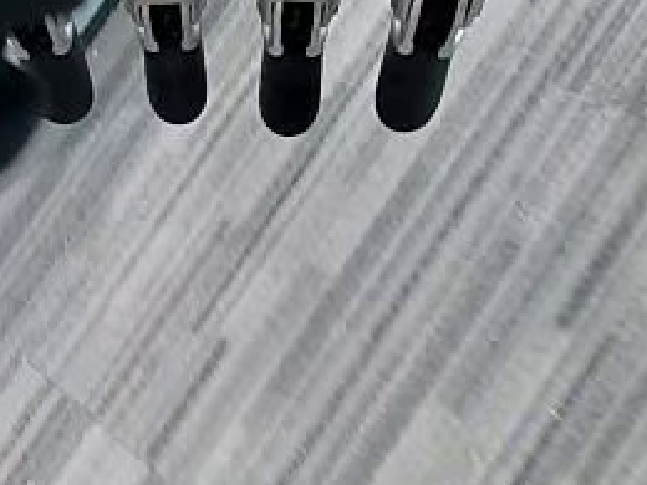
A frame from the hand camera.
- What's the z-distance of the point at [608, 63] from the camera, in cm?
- 67.8 cm
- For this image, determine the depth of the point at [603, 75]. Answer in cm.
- 67.6 cm
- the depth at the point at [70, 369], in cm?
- 73.9 cm
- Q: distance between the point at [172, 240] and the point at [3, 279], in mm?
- 206 mm
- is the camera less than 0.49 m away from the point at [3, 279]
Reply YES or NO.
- NO
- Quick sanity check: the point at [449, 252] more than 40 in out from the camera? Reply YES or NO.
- NO
